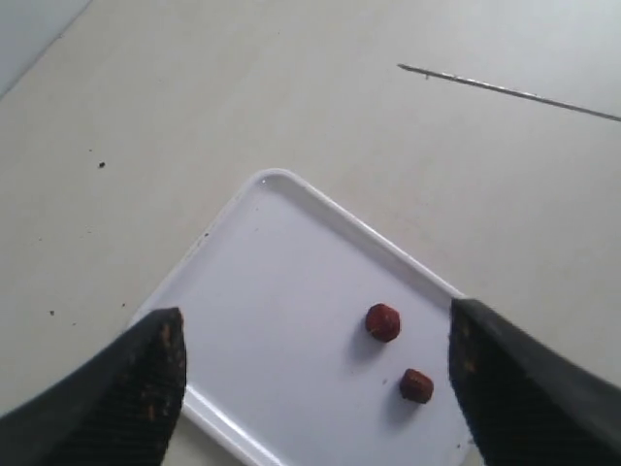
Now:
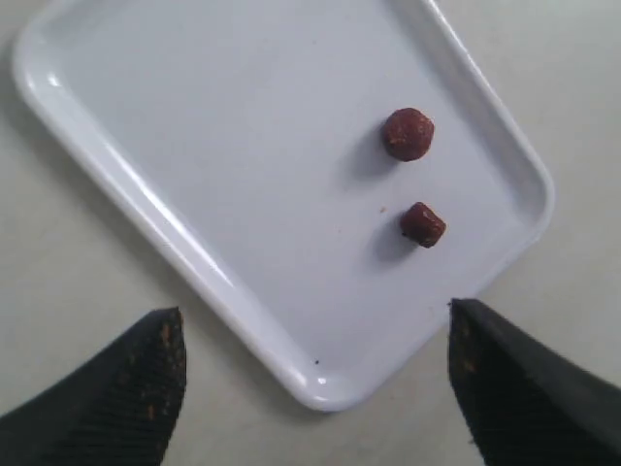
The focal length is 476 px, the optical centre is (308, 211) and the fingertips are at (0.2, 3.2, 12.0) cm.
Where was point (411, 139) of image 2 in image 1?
[384, 326]
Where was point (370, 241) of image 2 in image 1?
[381, 407]
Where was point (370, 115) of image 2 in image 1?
[355, 314]
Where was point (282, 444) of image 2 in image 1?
out of view
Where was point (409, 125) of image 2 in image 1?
[380, 316]
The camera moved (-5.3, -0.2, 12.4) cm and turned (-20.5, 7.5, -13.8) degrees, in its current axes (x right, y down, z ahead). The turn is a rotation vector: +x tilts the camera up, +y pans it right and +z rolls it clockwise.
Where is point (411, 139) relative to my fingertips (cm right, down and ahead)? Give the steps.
Match in image 1: (384, 326)
Lens distortion: small
With the camera's turn undone = (384, 326) rotated by (20.5, -7.5, 13.8) degrees = (312, 161)
Disparity in x = 312 - 411 = -99 px
Pixels from centre = 312 - 308 = 4 px
Depth = (focal length * move right - pixels from centre * move ahead) / disparity = (476 * (-5.3) - 4 * 12.4) / (-99) = (-2522.8 - 49.6) / (-99) = -2572.4 / (-99) = 26.0 cm
Right of the camera = (x - centre x) * depth / focal length = (411 - 308) * 26.0 / 476 = 5.6 cm
Down from the camera = (y - centre y) * depth / focal length = (139 - 211) * 26.0 / 476 = -3.9 cm
From the fingertips = (right, down, depth) - fingertips = (5.6, -3.9, 26.0) - (0.2, 3.2, 12.0) = (5.4, -7.1, 14.0) cm
Between the fingers? no
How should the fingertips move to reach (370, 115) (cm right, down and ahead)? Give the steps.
Match in image 1: (355, 314)
Lens distortion: small
With the camera's turn undone = (355, 314) rotated by (20.5, -7.5, 13.8) degrees = (287, 144)
Disparity in x = 287 - 370 = -83 px
Pixels from centre = 287 - 308 = -21 px
Depth = (focal length * move right - pixels from centre * move ahead) / disparity = (476 * (-5.3) - (-21) * 12.4) / (-83) = (-2522.8 - (-260.4)) / (-83) = -2262.4 / (-83) = 27.3 cm
Right of the camera = (x - centre x) * depth / focal length = (370 - 308) * 27.3 / 476 = 3.6 cm
Down from the camera = (y - centre y) * depth / focal length = (115 - 211) * 27.3 / 476 = -5.5 cm
From the fingertips = (right, down, depth) - fingertips = (3.6, -5.5, 27.3) - (0.2, 3.2, 12.0) = (3.4, -8.7, 15.3) cm
Between the fingers? no
